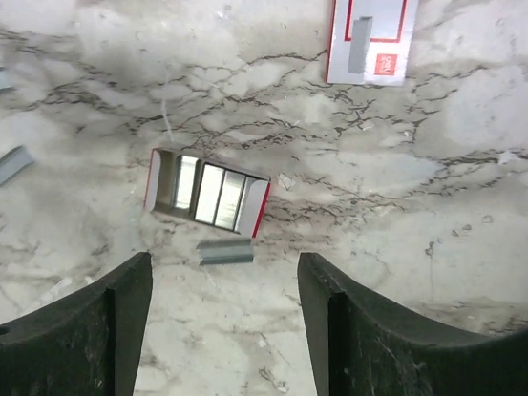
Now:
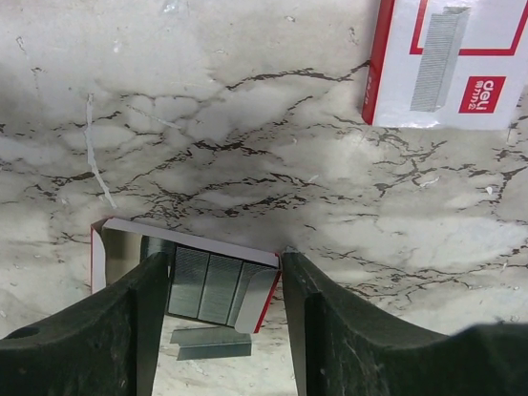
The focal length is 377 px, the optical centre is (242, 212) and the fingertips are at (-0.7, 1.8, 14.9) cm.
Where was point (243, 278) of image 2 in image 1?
[246, 188]
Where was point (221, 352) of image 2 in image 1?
[230, 264]
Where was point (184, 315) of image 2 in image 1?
[206, 221]
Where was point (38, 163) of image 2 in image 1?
[131, 108]
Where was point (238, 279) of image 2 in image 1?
[242, 189]
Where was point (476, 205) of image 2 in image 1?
[400, 145]
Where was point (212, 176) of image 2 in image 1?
[235, 119]
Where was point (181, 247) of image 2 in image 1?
[208, 165]
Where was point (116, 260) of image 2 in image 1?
[165, 176]
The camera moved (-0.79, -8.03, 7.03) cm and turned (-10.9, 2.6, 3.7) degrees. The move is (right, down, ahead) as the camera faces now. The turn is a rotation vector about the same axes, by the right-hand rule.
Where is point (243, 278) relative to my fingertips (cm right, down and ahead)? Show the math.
In image 1: (246, 188)
Lens distortion: small
Without the rotation = (246, 188) rotated by (10.9, -2.6, -3.7) degrees = (225, 115)
Shift in y = 115 - 278 = -163 px
Pixels from centre = 115 - 212 = -97 px
Depth = (focal length × move down - pixels from centre × move ahead) / shift = (377 × (-8.03) - (-97) × 7.03) / (-163) = (-3027.31 - (-681.91)) / (-163) = -2345.4 / (-163) = 14.4 cm
Right of the camera = (x - centre x) × depth / focal length = (243 - 242) × 14.4 / 377 = 0.0 cm
Down from the camera = (y - centre y) × depth / focal length = (278 - 212) × 14.4 / 377 = 2.5 cm
Offset = (right, down, depth) - fingertips = (0.0, 2.5, 14.4) - (-0.7, 1.8, 14.9) = (0.7, 0.7, -0.5) cm
If I closed now, would that point be between the fingertips? yes
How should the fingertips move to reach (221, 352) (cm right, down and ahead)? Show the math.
In image 1: (230, 264)
Lens distortion: small
Without the rotation = (230, 264) rotated by (10.9, -2.6, -3.7) degrees = (214, 193)
Shift in y = 193 - 352 = -159 px
Pixels from centre = 193 - 212 = -19 px
Depth = (focal length × move down - pixels from centre × move ahead) / shift = (377 × (-8.03) - (-19) × 7.03) / (-159) = (-3027.31 - (-133.57)) / (-159) = -2893.74 / (-159) = 18.2 cm
Right of the camera = (x - centre x) × depth / focal length = (221 - 242) × 18.2 / 377 = -1.0 cm
Down from the camera = (y - centre y) × depth / focal length = (352 - 212) × 18.2 / 377 = 6.8 cm
Offset = (right, down, depth) - fingertips = (-1.0, 6.8, 18.2) - (-0.7, 1.8, 14.9) = (-0.3, 5.0, 3.3) cm
If I closed now, would that point be between the fingertips? no
